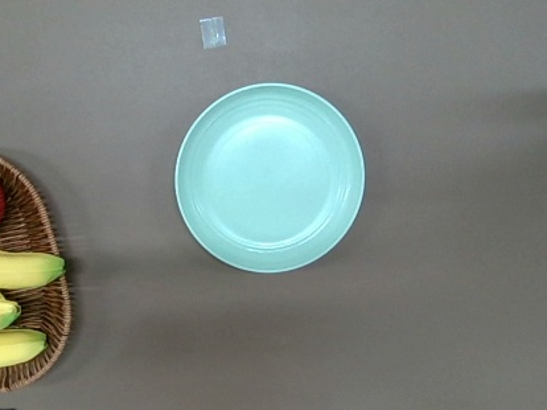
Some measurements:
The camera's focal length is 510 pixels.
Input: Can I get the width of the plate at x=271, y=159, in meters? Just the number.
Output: 0.20
